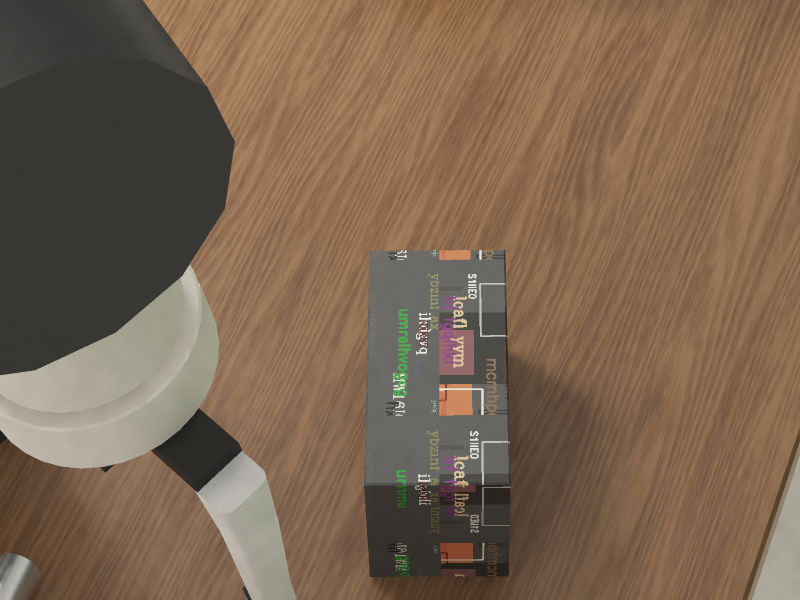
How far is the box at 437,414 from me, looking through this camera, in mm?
approx. 987 mm
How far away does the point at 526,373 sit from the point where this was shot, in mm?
approx. 1090 mm
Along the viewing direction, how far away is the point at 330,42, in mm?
approx. 1226 mm
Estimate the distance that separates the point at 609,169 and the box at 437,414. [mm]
approx. 230 mm
